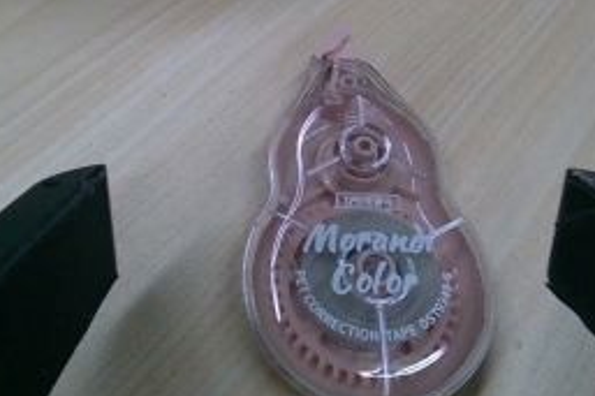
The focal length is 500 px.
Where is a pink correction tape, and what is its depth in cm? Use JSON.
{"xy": [364, 279], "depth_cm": 10.2}
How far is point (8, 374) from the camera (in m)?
0.062
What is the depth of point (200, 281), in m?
0.112
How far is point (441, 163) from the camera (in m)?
0.128
